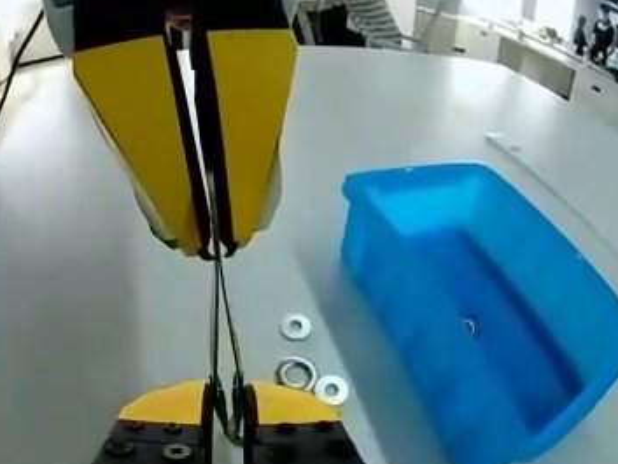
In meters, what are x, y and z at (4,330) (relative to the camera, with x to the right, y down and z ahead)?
(-0.160, 0.057, 0.144)

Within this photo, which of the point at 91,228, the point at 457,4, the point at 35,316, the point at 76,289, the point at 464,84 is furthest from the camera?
the point at 457,4

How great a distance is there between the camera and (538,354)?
182 mm

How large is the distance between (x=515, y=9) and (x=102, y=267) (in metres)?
5.737

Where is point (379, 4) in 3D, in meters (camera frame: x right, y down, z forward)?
(0.472, -1.305, 1.852)

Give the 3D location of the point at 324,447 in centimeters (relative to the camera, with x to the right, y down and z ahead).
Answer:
(0.6, 4.9, 7.5)

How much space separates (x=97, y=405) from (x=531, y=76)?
3.501m

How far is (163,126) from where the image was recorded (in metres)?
0.065

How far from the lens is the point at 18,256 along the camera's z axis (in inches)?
7.32

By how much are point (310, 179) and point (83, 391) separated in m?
0.224

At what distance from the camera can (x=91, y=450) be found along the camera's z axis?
4.50 inches

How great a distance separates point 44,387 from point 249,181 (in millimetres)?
149

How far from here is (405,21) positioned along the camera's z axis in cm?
355.8

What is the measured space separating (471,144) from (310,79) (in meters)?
0.252

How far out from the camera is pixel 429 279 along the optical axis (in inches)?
5.91

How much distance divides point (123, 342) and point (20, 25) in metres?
4.535

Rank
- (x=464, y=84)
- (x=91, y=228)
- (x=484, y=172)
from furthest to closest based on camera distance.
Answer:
1. (x=464, y=84)
2. (x=484, y=172)
3. (x=91, y=228)

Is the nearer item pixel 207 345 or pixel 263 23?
pixel 263 23

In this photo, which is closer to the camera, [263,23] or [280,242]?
[263,23]

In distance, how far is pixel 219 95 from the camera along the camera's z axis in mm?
70

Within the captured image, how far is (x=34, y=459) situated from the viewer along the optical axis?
10.2cm

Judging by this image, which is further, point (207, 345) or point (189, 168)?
point (207, 345)

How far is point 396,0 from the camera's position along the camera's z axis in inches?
140.39
